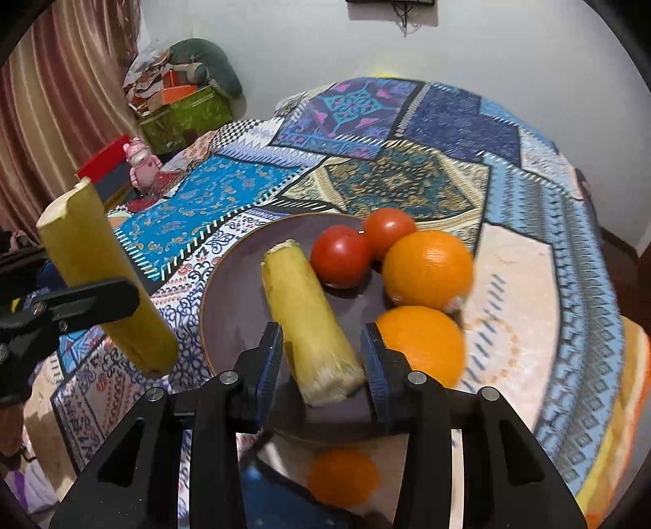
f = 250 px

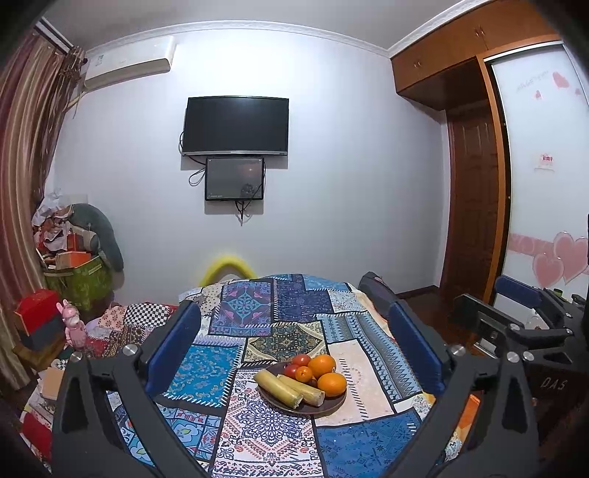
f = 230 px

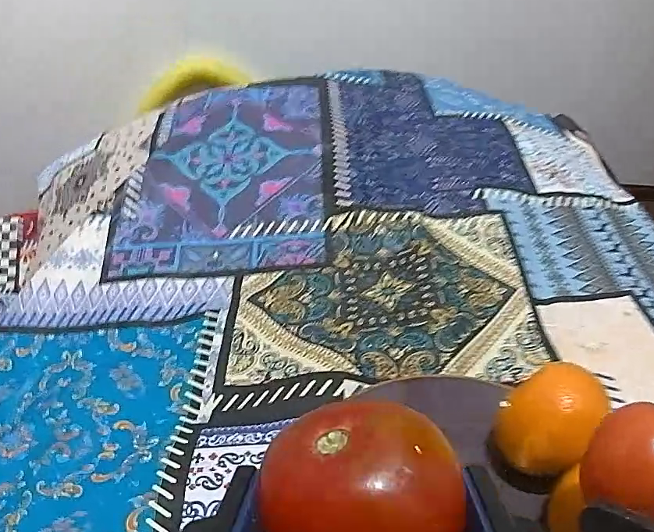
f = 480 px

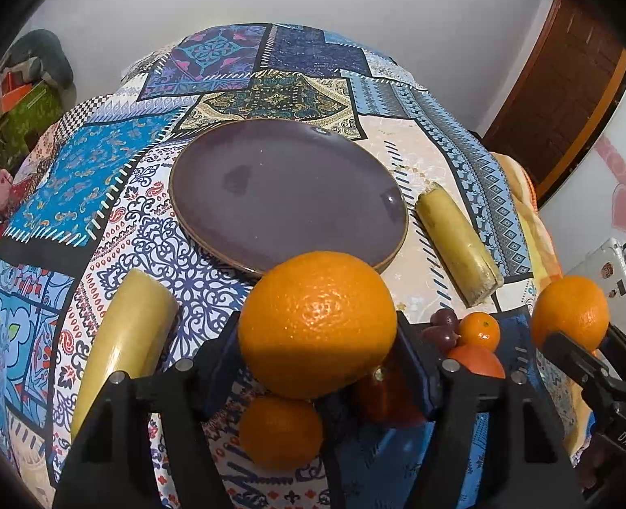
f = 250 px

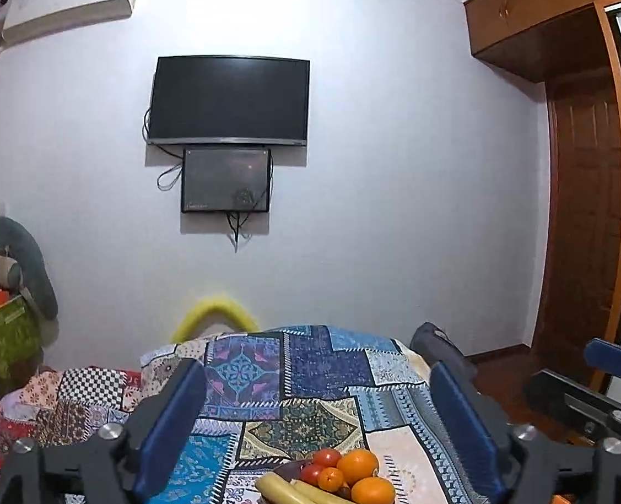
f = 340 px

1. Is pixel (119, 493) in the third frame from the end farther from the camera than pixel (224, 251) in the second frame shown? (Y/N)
N
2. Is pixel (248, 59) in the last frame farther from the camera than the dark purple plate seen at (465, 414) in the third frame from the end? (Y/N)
Y
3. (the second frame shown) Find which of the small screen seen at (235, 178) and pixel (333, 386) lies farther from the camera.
the small screen seen at (235, 178)
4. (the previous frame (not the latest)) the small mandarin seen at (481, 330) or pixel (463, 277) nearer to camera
the small mandarin seen at (481, 330)
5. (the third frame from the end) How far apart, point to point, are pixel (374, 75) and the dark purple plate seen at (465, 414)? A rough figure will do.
20 inches
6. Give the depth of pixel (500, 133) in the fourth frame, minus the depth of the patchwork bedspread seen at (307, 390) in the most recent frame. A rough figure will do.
30 inches
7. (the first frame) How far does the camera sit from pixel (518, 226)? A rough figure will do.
9 inches
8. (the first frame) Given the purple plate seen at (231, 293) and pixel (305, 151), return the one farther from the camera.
pixel (305, 151)
